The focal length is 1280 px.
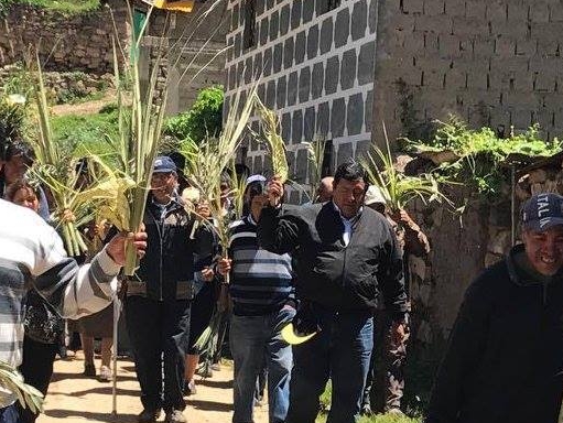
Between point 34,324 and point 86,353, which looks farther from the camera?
point 86,353

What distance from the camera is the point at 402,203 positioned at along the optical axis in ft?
39.6

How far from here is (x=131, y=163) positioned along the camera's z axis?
5.56m

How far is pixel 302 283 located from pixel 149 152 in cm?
259

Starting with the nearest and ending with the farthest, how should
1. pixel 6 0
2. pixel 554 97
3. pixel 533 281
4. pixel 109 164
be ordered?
1. pixel 533 281
2. pixel 109 164
3. pixel 554 97
4. pixel 6 0

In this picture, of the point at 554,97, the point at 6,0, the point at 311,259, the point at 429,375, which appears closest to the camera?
the point at 311,259

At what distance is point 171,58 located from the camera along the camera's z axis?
18.9ft

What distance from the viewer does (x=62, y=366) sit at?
13.2m

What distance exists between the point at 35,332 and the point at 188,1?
58.5 feet

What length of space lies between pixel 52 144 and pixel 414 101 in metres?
7.63

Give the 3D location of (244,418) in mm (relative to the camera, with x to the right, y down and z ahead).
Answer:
(-263, 1432, 8991)

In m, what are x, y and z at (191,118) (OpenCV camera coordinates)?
(-2.13, -2.20, 30.16)

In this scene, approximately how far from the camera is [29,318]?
25.8 ft

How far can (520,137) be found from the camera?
43.7ft

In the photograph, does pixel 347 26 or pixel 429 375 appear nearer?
pixel 429 375

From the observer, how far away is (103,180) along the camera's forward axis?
5.82m

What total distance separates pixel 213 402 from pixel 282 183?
3777 millimetres

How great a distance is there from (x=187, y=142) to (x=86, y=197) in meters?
4.13

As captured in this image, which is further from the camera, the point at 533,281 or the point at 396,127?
the point at 396,127

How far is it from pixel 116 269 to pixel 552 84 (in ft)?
33.6

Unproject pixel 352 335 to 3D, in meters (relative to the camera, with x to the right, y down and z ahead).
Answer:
(0.42, 0.74, 7.77)

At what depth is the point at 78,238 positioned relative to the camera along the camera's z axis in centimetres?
687

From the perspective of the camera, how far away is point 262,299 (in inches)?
363
